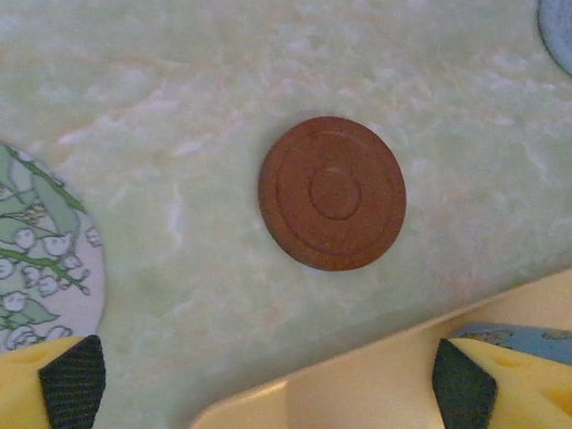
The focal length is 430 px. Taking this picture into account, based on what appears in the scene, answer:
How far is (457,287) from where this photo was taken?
0.333m

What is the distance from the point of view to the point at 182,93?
28.3cm

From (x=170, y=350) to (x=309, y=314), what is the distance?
0.304 ft

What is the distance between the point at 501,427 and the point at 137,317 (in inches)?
8.73

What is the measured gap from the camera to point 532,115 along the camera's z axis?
0.389 m

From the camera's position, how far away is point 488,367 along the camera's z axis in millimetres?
77

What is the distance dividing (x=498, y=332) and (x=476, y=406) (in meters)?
0.232

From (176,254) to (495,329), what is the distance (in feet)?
0.702

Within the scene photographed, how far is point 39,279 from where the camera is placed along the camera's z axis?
23.6cm

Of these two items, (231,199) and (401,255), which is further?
(401,255)

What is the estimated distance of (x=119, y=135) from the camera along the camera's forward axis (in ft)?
0.869

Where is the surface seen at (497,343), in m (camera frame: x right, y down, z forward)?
(0.130, 0.079, 0.272)

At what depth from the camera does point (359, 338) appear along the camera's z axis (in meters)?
0.300

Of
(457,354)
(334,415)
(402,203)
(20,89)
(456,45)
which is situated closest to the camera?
(457,354)

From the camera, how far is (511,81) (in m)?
0.387

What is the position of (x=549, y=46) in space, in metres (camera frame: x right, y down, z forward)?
(0.247, -0.158, 0.406)

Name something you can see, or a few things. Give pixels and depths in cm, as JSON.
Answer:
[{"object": "brown round coaster", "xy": [333, 193], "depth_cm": 30.2}, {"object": "yellow tray", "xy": [371, 405], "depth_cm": 29.1}]

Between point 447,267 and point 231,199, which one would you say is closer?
point 231,199
